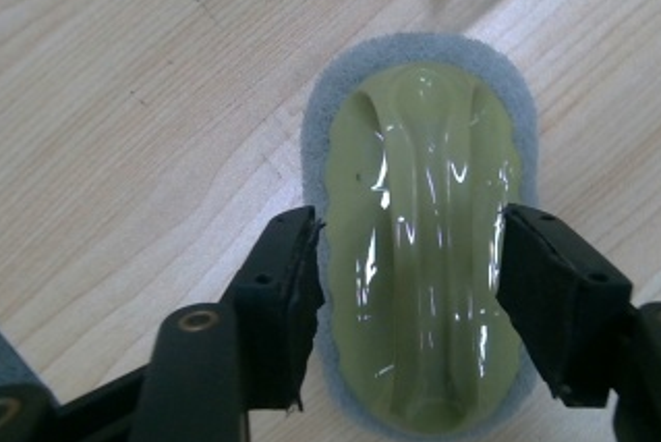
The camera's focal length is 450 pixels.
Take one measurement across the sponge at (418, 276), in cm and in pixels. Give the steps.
Real size ≈ 13.8 cm
Edge pixels: (418, 34), (418, 438)
Size in pixels = 438 - 34 = 404 px
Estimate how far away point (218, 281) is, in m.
0.174
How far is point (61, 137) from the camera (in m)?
0.176
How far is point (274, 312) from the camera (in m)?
0.072
